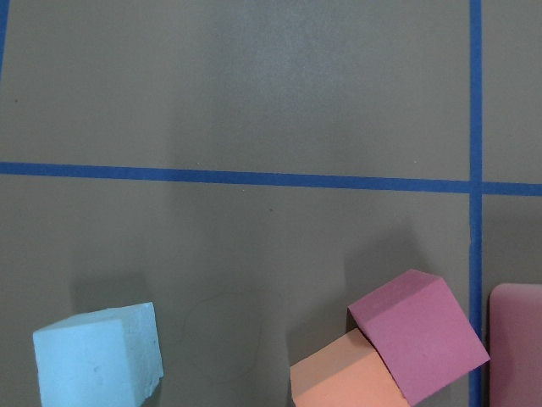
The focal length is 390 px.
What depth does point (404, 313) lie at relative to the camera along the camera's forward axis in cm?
25.8

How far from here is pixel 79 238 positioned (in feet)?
1.044

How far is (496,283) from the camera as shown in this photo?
0.317m

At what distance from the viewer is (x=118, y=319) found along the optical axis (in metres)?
0.255

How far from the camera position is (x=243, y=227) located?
0.319 metres

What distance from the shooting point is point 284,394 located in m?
0.310

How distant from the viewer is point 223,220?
0.319 metres

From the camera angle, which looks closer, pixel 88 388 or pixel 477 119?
pixel 88 388

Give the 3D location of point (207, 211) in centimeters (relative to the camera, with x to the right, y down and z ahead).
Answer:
(-5.2, 0.8, 32.0)

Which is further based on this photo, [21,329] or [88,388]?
[21,329]

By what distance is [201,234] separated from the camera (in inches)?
12.54

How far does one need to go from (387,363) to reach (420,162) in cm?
16.1

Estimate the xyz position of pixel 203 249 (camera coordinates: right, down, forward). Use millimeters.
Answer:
(-55, 39, 318)

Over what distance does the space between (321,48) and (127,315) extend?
0.846 feet

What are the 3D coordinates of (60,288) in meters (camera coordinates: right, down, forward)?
(-0.170, 0.070, 0.316)

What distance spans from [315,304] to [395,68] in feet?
0.680

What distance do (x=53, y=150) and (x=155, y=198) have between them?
9.4cm

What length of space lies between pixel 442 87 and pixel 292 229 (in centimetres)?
17.3

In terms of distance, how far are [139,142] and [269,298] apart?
167 mm

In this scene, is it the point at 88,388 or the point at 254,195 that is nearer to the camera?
the point at 88,388

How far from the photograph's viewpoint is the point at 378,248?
0.318 meters
